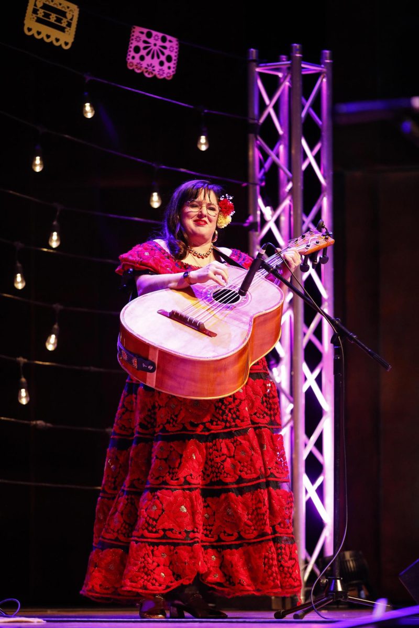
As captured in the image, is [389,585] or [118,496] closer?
[118,496]

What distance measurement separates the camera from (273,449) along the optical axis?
6.38 m

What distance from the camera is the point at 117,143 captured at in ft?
29.4

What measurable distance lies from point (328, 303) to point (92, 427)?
1.52m

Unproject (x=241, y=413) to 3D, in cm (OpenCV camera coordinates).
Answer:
(13, 40, 623)

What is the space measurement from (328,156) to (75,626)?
4.33 m

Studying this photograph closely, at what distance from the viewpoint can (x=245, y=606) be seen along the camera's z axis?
8297 mm

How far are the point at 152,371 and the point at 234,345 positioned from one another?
0.32 m

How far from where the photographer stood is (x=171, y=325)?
19.4 feet

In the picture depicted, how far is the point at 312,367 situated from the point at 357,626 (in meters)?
5.61

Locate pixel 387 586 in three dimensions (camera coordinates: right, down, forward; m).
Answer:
(1.03, 1.57, 8.94)

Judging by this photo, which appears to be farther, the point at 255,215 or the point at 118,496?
the point at 255,215

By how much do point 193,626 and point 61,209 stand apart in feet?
14.3

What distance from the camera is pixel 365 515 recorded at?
360 inches

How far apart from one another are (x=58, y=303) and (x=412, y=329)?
7.15ft

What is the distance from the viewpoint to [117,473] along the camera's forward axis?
651cm

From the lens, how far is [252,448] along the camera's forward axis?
6.22 metres

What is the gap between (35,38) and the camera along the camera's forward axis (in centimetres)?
870

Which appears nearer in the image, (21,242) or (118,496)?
(118,496)

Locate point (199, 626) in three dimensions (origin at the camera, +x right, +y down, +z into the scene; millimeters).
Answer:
(-29, 940, 4668)

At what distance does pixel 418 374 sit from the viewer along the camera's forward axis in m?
9.28
